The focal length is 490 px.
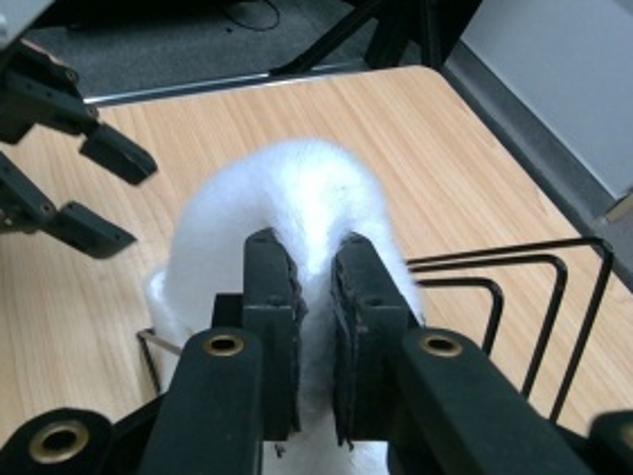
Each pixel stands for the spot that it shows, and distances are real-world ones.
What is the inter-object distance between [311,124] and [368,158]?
61 mm

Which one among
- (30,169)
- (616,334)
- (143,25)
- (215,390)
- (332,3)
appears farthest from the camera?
(332,3)

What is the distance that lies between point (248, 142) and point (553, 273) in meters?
0.277

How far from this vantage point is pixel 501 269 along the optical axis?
0.415m

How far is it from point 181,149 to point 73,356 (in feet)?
0.625

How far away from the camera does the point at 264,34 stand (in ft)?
5.132

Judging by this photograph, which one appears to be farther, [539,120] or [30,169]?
[539,120]

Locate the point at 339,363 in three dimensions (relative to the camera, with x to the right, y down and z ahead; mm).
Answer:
(4, 23, 90)

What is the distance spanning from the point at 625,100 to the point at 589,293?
1.079 metres

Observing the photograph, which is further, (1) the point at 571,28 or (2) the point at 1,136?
(1) the point at 571,28

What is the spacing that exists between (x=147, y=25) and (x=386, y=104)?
48.38 inches

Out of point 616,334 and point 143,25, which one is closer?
point 616,334

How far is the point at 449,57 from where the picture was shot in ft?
5.478

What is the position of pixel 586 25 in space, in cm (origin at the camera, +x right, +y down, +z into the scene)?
(67.3, -53.2, 130.1)

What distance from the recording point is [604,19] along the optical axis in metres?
1.262

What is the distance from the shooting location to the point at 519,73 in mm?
1492

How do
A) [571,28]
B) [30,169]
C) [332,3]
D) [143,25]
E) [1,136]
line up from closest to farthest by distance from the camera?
[1,136] → [30,169] → [571,28] → [143,25] → [332,3]

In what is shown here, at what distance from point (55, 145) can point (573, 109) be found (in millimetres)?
1387

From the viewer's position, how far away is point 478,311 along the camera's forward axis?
38.5 cm

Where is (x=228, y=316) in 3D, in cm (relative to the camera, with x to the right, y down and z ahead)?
(-1.6, 1.4, 8.8)

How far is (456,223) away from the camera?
1.413 ft

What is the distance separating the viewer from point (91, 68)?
1.282 meters

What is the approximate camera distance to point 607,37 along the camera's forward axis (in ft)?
4.168
